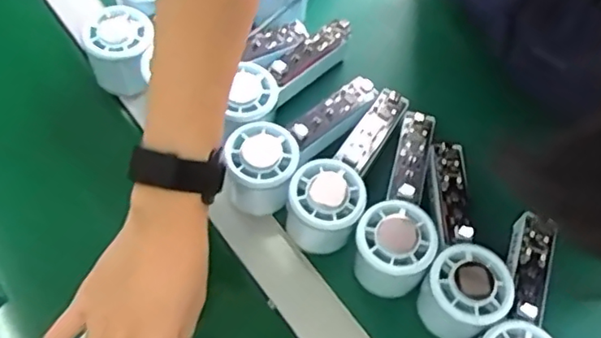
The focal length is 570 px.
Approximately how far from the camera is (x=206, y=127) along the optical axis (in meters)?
0.335

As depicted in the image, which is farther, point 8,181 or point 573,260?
point 8,181

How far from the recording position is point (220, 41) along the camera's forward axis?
1.060 ft

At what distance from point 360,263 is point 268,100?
0.146 m

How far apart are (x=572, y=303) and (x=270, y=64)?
1.025 feet

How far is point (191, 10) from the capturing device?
1.046 ft

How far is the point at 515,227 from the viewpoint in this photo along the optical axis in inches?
17.50

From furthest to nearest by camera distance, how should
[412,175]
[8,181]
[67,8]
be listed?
[8,181]
[67,8]
[412,175]

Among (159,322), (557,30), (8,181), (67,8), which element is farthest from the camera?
(8,181)

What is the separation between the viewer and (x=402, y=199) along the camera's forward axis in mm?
420

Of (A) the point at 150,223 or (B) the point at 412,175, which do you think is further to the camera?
(B) the point at 412,175

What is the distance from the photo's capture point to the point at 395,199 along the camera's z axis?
420 mm

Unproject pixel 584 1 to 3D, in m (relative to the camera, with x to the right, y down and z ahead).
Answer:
(0.173, -0.102, 0.346)

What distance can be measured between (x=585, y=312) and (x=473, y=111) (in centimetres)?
18.1

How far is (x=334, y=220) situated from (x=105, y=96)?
82.1 cm

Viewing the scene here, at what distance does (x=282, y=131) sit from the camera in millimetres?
439

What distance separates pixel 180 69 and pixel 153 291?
0.131m

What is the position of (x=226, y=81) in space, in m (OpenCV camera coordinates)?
(-0.044, -0.052, 0.335)

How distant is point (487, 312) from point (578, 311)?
0.390ft

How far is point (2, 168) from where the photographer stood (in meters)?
1.004

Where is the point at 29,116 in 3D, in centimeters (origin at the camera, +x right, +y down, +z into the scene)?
(-47.7, -9.2, 99.9)

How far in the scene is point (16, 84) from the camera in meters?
0.954

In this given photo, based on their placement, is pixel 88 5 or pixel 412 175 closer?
pixel 412 175
